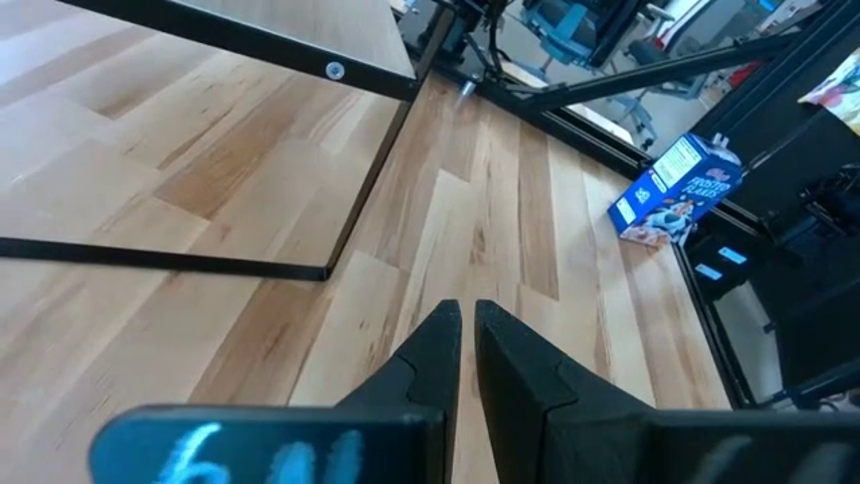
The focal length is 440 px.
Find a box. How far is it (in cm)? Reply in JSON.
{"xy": [694, 175], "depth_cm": 43.4}
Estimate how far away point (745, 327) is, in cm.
234.2
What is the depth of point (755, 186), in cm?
282.3
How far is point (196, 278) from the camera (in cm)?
24.2
